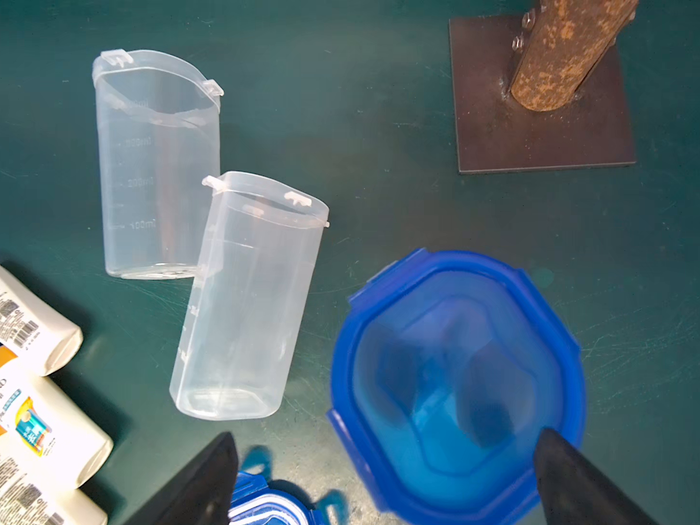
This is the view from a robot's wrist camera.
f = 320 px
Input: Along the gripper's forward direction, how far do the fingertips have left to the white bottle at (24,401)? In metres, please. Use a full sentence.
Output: Along the tool axis, the white bottle at (24,401) sits beyond the tool tip by 0.110 metres.
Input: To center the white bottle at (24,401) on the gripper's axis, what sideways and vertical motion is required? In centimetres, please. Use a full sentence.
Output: The alignment correction needed for the white bottle at (24,401) in the gripper frame is 26.6 centimetres left and 10.2 centimetres down.
